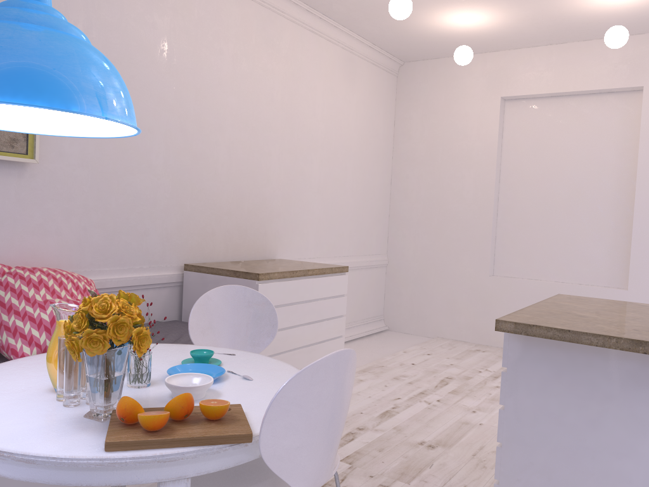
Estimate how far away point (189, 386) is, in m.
1.705
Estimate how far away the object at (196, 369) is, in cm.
192.6
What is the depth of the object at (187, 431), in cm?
146.0
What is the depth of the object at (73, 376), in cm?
163.2
